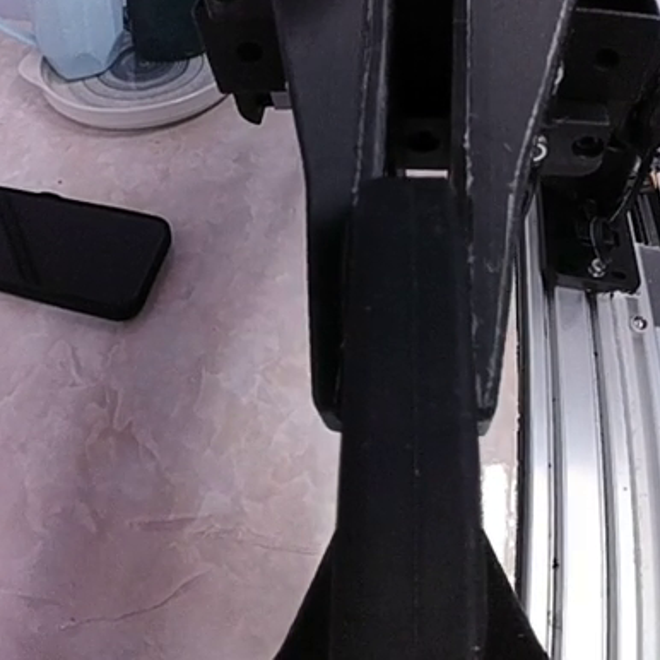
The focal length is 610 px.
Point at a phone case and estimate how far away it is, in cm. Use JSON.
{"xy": [406, 524], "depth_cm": 4.4}
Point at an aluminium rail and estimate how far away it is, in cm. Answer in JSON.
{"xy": [602, 404], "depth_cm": 32.9}
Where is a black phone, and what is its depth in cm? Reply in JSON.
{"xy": [55, 250], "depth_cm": 33.0}
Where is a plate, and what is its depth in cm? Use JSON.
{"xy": [123, 100], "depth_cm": 43.2}
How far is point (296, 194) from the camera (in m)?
0.41
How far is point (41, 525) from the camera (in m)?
0.23
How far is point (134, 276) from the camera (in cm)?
32.8
